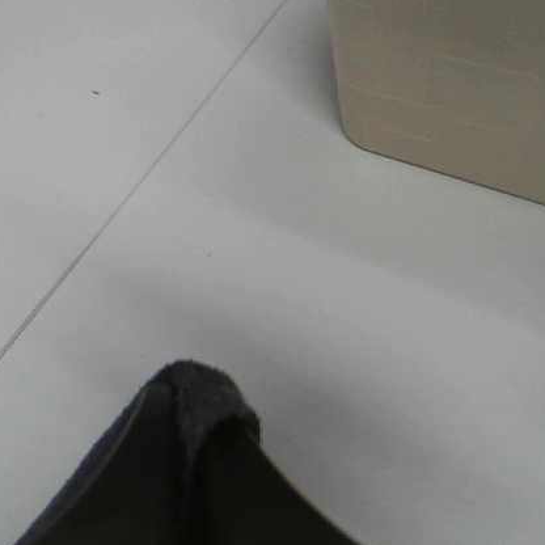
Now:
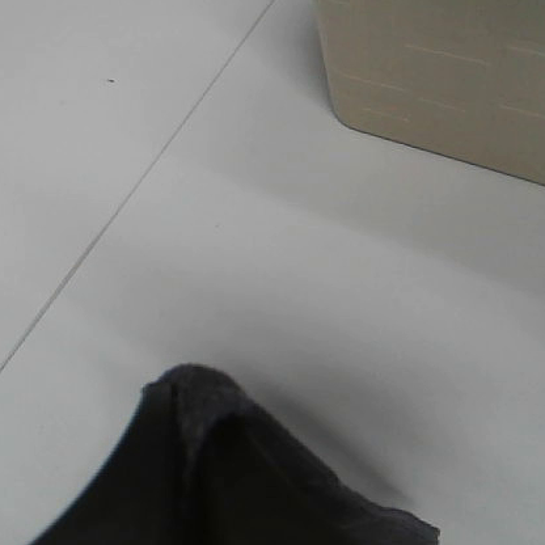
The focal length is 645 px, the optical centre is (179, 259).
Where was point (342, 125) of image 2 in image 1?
[353, 145]
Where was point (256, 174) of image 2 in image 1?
[255, 197]
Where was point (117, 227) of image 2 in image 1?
[98, 252]
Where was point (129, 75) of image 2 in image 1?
[117, 84]
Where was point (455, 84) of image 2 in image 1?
[488, 101]
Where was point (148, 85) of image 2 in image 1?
[138, 96]
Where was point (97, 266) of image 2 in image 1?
[74, 296]
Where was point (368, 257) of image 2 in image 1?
[382, 295]
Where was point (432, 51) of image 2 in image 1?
[465, 62]
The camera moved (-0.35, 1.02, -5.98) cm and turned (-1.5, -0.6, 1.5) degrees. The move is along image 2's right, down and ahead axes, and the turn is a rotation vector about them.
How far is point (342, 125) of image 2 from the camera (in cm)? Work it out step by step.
In image 1: (353, 145)
Lens distortion: small
Without the rotation = (353, 145) rotated by (1.5, 0.6, -1.5) degrees = (358, 122)
Shift in x = 358 − 342 = 16 px
Pixels from centre = 358 − 179 = 179 px
Depth = (focal length × move right − pixels from centre × move ahead) / shift = (645 × (-0.35) − 179 × (-5.98)) / 16 = (-225.75 − (-1070.42)) / 16 = 844.67 / 16 = 52.8 cm
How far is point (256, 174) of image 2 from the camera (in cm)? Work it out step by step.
In image 1: (255, 197)
Lens distortion: small
Without the rotation = (255, 197) rotated by (1.5, 0.6, -1.5) degrees = (260, 178)
Shift in x = 260 − 256 = 4 px, too small to triangulate
Depth by eye ≈ 53.6 cm
